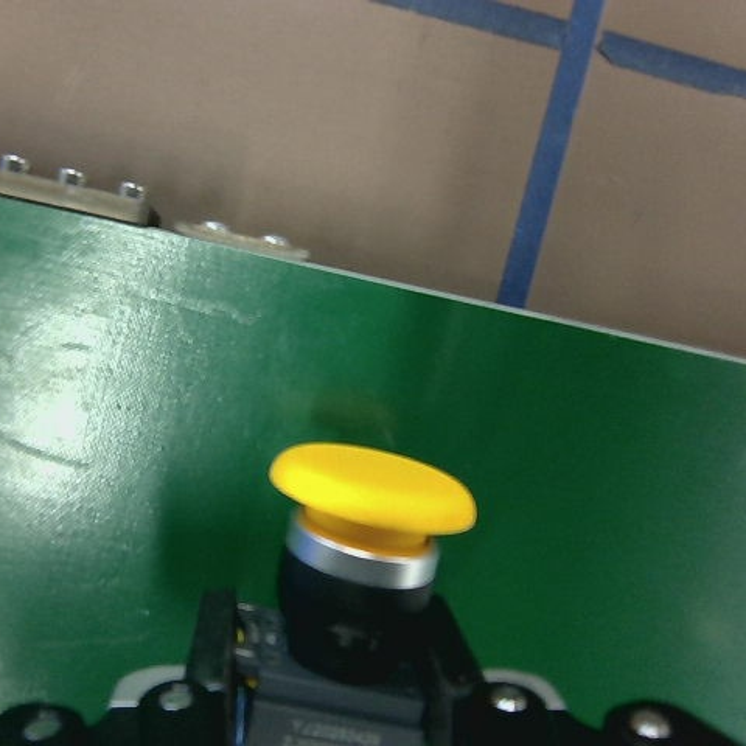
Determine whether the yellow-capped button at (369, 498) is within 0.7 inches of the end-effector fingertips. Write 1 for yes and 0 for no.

0

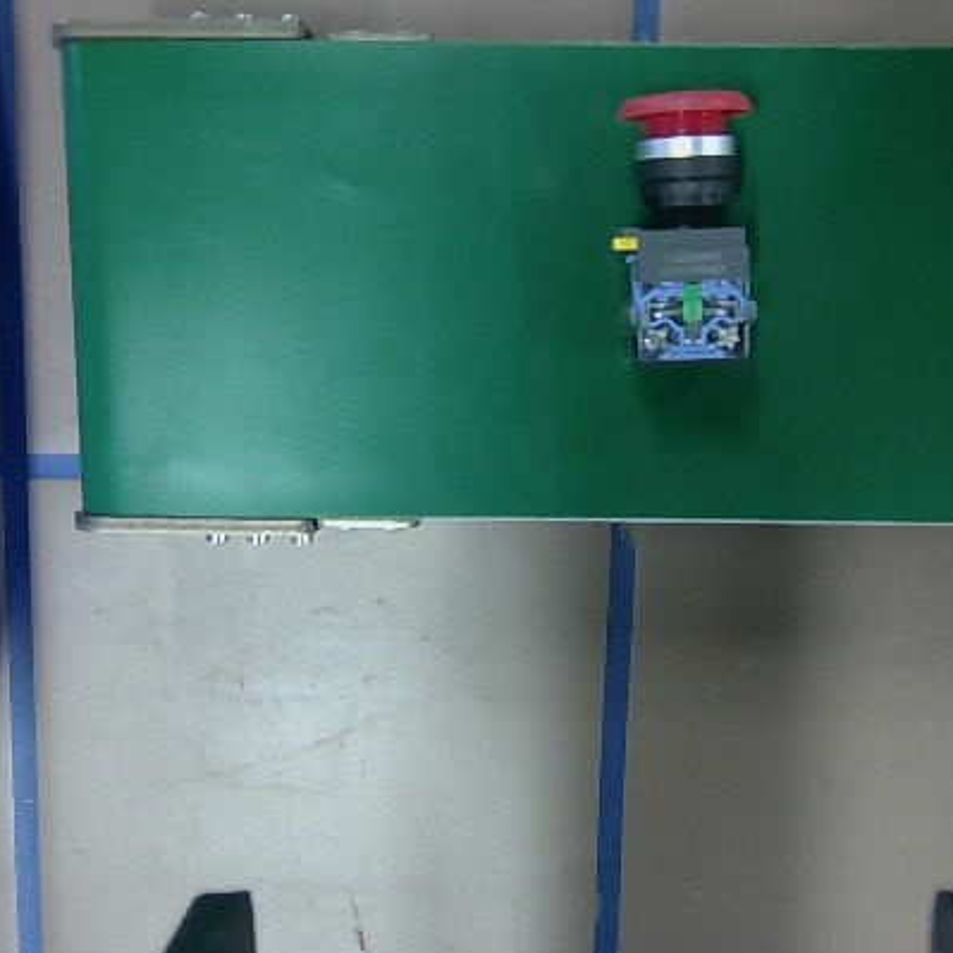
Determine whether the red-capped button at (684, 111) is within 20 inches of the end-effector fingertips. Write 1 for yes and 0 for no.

1

